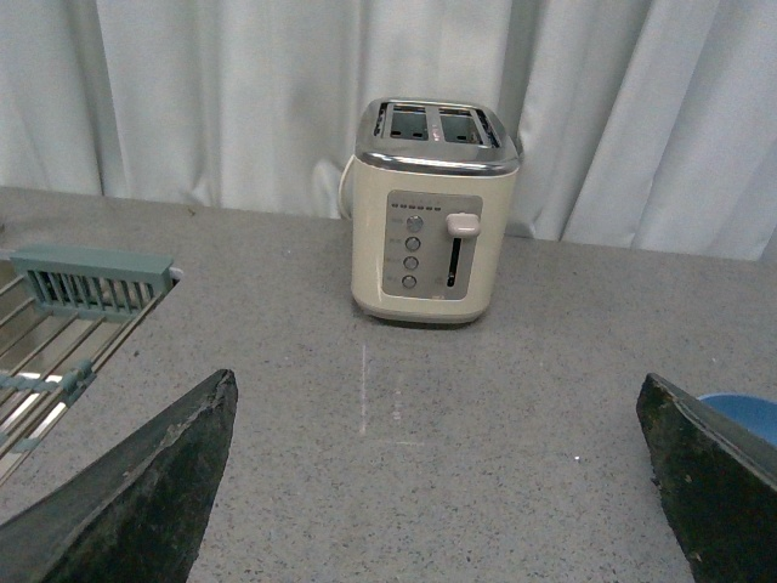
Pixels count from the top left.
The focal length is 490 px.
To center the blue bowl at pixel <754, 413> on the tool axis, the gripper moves 27.4 cm right and 19.6 cm down.
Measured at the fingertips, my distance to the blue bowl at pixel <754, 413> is 39.1 cm.
